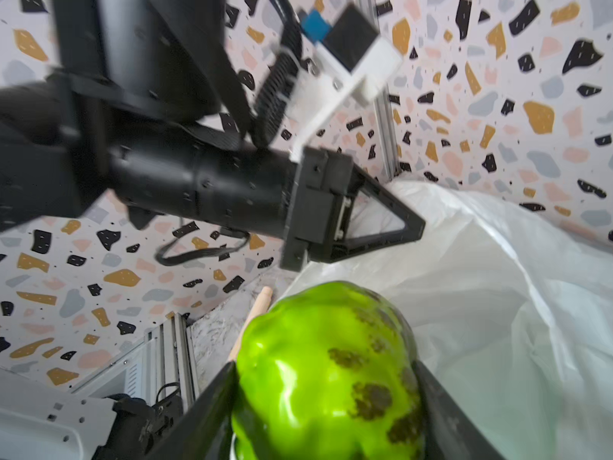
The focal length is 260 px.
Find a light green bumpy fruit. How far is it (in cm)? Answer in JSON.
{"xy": [320, 378], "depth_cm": 6.8}
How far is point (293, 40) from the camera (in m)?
0.153
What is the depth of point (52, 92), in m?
0.130
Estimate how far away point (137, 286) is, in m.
0.586
